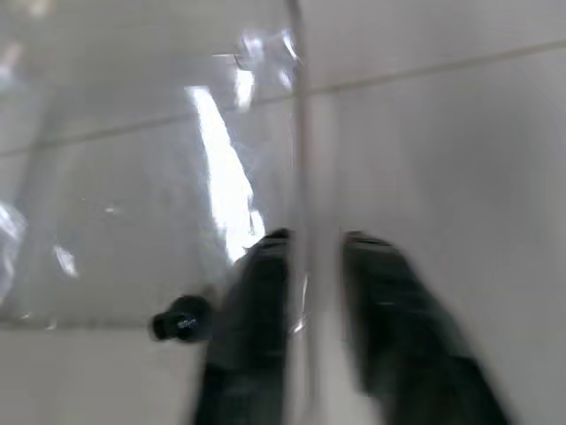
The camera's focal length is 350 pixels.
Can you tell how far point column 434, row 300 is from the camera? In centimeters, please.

6.6 cm.

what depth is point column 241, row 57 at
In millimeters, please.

173 mm.

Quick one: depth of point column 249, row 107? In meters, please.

0.164 m.

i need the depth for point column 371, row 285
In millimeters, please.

69 mm.

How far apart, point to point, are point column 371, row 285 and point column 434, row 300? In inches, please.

0.5 in.

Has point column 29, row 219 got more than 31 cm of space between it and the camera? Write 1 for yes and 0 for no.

0

